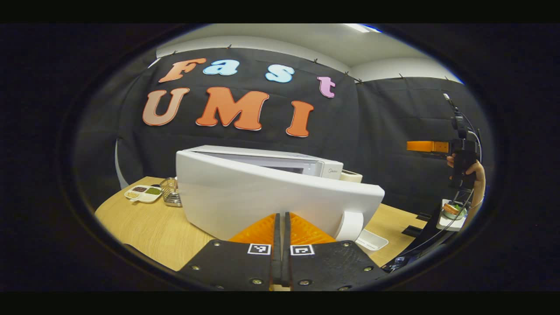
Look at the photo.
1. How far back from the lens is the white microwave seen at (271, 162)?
30.9 cm
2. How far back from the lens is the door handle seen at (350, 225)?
12.0 cm
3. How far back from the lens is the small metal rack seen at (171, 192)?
39.3 cm
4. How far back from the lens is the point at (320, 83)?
90.9 cm
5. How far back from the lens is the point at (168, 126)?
58.2 cm
